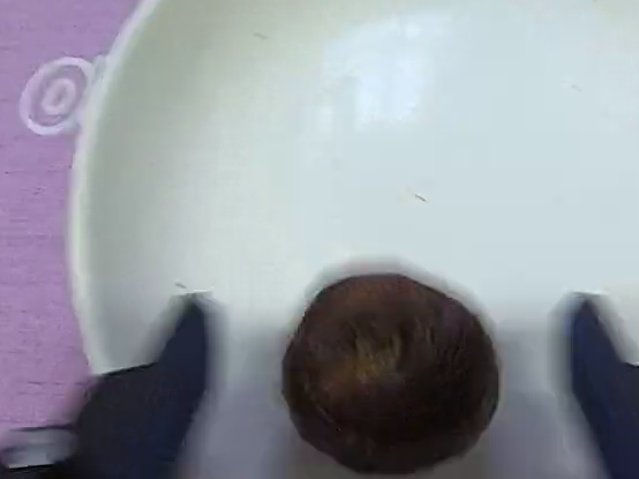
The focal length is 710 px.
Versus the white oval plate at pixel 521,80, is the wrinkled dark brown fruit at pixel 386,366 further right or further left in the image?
Left.
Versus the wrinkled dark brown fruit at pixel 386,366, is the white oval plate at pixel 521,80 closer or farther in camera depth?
Farther.
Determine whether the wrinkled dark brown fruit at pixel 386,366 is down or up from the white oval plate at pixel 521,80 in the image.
Down.
